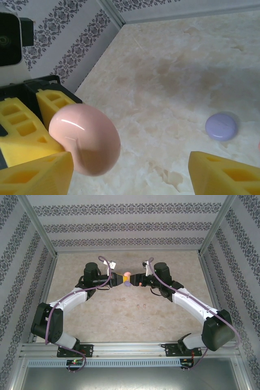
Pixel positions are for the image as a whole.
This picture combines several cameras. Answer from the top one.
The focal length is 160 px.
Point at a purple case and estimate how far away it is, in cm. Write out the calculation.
Pixel: (221, 127)
Edge pixels: (221, 113), (221, 140)
Span in pixels = 140 − 113 = 27 px
True span ≈ 4.8 cm
Depth = focal length × true span ÷ span in pixels = 160 × 4.8 ÷ 27 = 28.4 cm
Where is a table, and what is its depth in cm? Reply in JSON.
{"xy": [170, 61], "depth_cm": 44.7}
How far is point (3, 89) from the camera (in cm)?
13.0
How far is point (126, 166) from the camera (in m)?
0.36
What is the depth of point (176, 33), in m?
0.49
